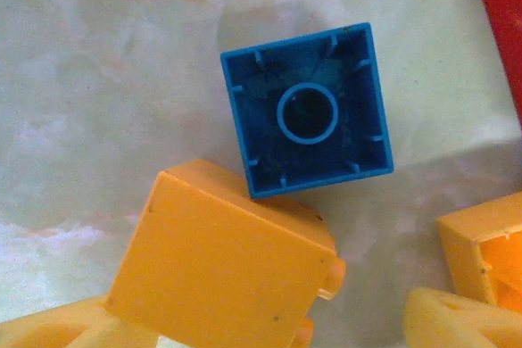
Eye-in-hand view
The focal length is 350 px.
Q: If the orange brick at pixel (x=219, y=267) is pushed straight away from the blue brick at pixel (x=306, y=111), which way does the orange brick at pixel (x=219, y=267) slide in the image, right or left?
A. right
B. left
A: B
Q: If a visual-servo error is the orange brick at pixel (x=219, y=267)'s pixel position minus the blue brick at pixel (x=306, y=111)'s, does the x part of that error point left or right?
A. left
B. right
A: A
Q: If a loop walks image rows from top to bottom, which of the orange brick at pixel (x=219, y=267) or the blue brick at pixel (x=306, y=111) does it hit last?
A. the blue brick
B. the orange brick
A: B
